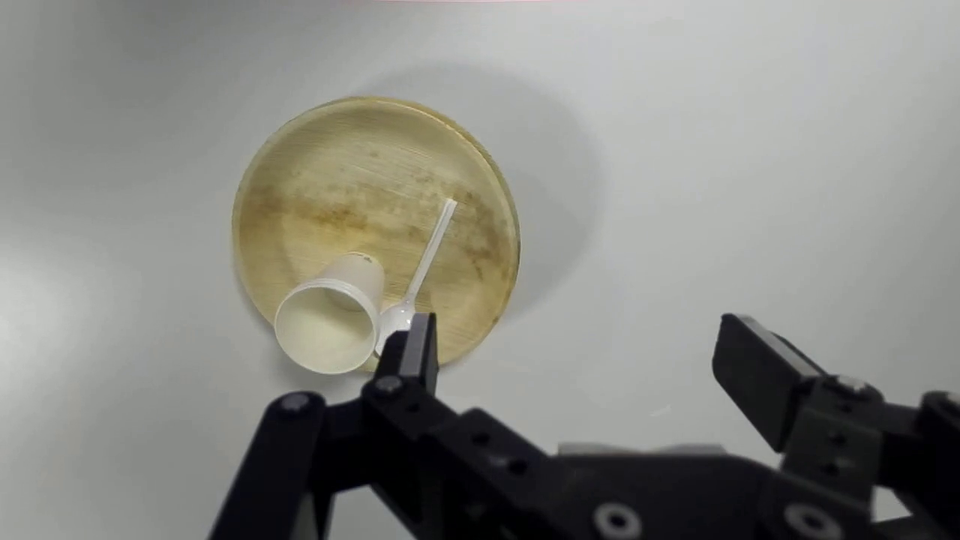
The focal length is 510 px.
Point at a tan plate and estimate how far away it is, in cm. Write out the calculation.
Location: (351, 177)
Opposite edges: (239, 188), (518, 255)
Apparent span = √((518 - 239)² + (255 - 188)²) = 287 px
Real span ≈ 24.1 cm
Depth = focal length · real span / apparent span = 510 · 24.1 / 287 = 42.8 cm
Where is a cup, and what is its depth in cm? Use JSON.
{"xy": [328, 312], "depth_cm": 48.4}
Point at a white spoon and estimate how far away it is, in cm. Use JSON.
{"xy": [398, 313], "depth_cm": 47.8}
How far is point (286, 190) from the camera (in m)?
0.45
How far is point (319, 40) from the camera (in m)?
0.44
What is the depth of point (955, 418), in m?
0.10
